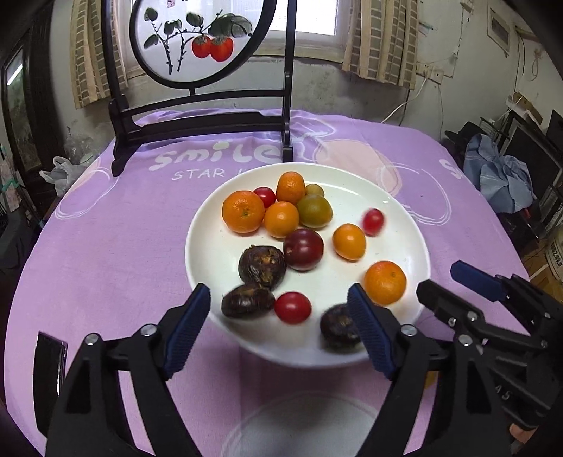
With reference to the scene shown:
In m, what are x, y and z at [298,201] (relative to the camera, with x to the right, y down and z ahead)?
(0.023, -0.033, 0.238)

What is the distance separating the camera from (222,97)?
31.5cm

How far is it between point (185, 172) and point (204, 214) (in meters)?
0.130

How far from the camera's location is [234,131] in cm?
37.1

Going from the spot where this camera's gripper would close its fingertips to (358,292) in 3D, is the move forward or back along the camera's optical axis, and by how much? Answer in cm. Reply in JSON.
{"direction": "back", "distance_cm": 2.7}

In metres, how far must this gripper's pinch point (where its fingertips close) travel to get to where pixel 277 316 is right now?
0.063

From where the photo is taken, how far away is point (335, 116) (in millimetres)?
469

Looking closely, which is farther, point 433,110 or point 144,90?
point 433,110

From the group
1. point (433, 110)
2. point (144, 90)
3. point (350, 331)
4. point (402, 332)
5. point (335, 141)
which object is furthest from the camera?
point (433, 110)

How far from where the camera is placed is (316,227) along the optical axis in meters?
0.237

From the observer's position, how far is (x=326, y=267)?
0.216 meters

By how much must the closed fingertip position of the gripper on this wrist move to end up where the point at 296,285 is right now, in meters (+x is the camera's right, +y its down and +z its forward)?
(0.017, 0.017, 0.071)

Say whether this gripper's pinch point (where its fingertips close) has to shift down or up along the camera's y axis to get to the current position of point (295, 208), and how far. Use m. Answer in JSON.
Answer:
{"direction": "up", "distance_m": 0.058}

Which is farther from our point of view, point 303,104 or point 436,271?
point 303,104

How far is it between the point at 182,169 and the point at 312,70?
80.9 cm

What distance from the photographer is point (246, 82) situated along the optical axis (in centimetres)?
79.0

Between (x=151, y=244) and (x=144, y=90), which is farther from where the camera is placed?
(x=144, y=90)

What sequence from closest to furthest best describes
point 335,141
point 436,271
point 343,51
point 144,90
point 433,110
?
point 436,271
point 335,141
point 343,51
point 144,90
point 433,110

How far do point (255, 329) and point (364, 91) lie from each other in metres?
1.076

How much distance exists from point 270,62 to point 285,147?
70.0 centimetres

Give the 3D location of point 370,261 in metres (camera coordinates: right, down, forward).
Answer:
(0.101, 0.033, 0.220)

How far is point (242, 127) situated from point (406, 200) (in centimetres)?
31.0

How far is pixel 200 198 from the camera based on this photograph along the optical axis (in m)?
0.276

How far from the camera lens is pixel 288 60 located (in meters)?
0.271

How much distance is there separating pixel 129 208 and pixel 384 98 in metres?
1.116

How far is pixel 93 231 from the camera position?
0.760 ft

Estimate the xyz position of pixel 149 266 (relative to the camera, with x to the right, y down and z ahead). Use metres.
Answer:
(-0.143, 0.040, 0.209)
